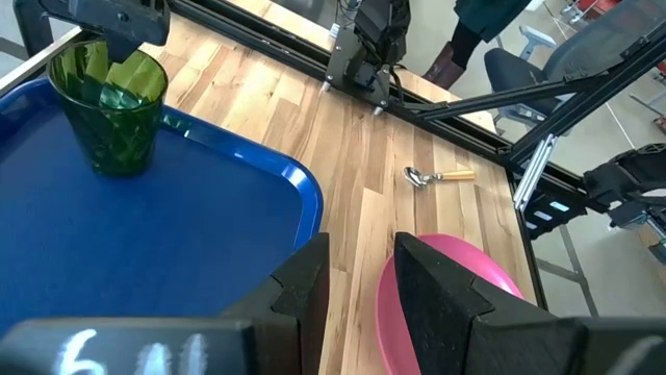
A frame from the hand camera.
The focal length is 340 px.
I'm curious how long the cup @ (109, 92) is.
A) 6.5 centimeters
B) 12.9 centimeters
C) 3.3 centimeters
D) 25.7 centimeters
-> B
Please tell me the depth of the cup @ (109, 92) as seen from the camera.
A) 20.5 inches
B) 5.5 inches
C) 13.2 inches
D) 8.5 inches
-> C
